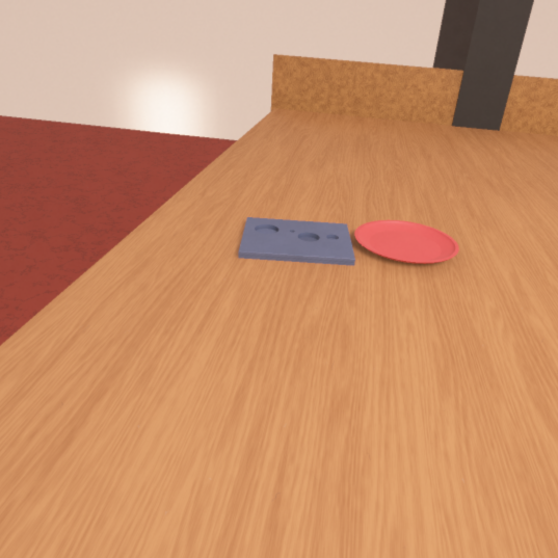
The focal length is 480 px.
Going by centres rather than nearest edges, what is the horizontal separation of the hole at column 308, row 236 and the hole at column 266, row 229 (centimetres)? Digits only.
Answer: 5.9
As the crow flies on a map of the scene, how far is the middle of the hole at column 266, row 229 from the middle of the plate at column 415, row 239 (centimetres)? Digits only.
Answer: 18.9
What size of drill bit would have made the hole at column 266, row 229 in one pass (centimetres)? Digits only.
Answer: 3.3
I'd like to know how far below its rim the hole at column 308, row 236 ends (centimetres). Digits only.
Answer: 0.7
